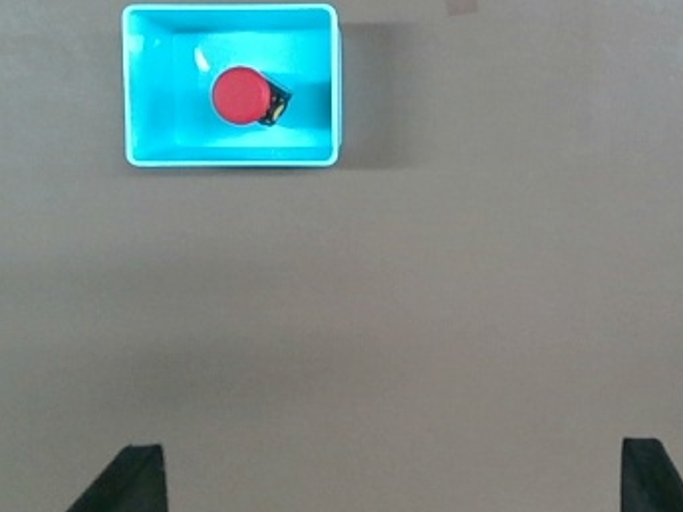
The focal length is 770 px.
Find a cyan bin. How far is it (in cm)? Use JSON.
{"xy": [302, 62], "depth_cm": 58.5}
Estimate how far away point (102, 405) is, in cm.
60.3
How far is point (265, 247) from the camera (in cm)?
59.5
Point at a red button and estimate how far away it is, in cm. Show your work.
Position in the image: (241, 96)
Opposite edges: (231, 122), (261, 76)
Apparent span = √((261 - 231)² + (122 - 76)²) = 55 px
Physical span ≈ 3.7 cm
Distance from the camera = focal length × physical span / apparent span = 770 × 3.7 / 55 = 51.8 cm
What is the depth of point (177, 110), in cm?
58.3
